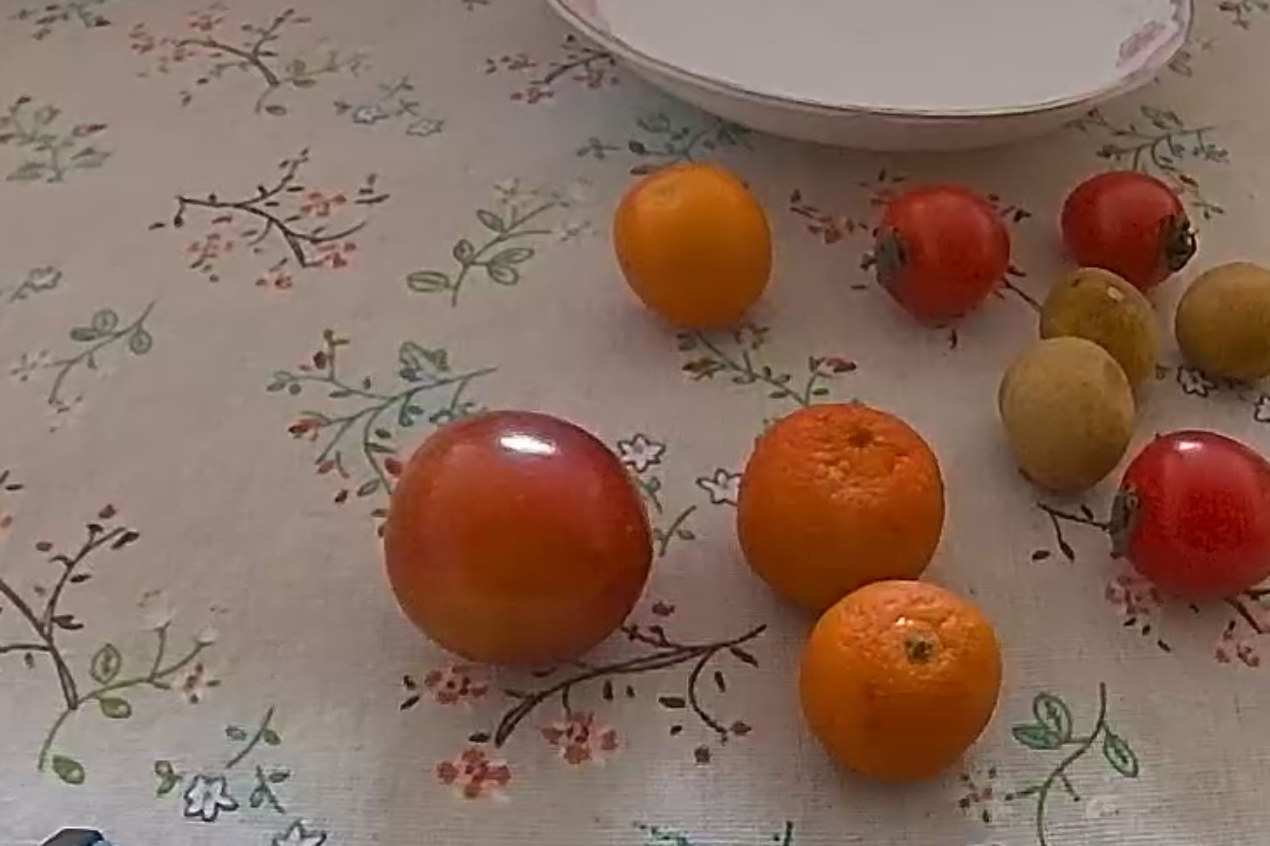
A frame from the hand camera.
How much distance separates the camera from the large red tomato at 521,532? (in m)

0.198 meters.

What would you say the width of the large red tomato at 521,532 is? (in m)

0.042 meters.

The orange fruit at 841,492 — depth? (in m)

0.207 meters.

